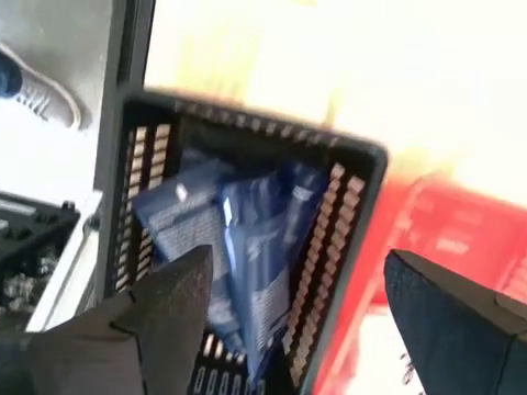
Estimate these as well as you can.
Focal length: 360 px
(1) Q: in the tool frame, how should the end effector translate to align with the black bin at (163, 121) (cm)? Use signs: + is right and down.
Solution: [-5.9, -3.1]
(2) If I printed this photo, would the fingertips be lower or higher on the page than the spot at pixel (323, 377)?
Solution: higher
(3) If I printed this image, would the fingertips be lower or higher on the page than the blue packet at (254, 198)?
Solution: lower
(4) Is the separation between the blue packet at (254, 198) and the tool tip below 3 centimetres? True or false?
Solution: false
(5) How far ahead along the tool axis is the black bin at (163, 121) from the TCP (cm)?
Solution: 7.6
